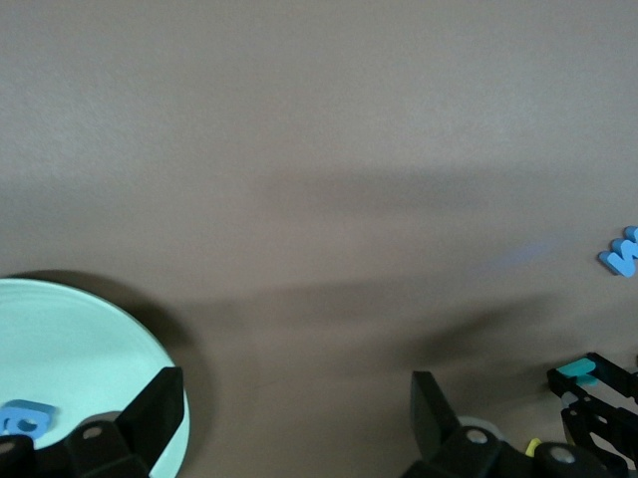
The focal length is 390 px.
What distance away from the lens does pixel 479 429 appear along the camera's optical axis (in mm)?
106

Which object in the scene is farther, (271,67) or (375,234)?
(375,234)

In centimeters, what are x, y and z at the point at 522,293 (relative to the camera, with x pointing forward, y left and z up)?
(31.6, -16.5, -4.1)

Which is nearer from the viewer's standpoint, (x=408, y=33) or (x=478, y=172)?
(x=408, y=33)

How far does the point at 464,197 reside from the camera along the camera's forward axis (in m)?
0.289

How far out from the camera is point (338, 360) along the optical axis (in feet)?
0.983

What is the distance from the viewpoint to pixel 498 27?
0.266 metres

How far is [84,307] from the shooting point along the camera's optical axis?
252 mm

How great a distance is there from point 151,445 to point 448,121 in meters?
0.258

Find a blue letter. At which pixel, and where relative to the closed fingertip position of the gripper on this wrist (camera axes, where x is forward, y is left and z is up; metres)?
(23, 418), offset (0.090, 0.188, -0.054)

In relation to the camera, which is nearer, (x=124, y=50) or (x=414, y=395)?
(x=414, y=395)

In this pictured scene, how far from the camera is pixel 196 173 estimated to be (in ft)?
0.830

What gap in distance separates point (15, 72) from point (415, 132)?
0.250 meters

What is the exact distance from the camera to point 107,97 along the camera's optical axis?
23.5 centimetres

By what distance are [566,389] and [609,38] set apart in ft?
0.891

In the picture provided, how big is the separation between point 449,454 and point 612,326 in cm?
33.3

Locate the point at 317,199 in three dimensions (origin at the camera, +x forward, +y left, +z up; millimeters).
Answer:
(270, 3, 30)

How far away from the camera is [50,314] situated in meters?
0.251
